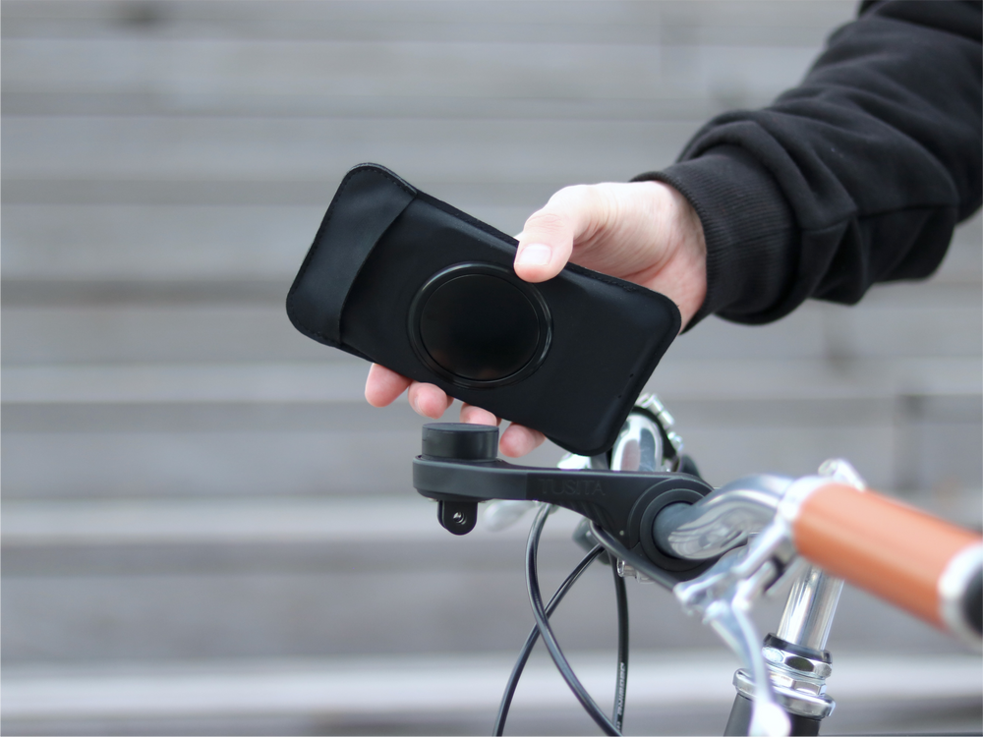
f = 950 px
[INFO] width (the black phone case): 73 millimeters
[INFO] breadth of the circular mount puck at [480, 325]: 62 millimeters
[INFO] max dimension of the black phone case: 160 millimeters
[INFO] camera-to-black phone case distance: 411 millimeters
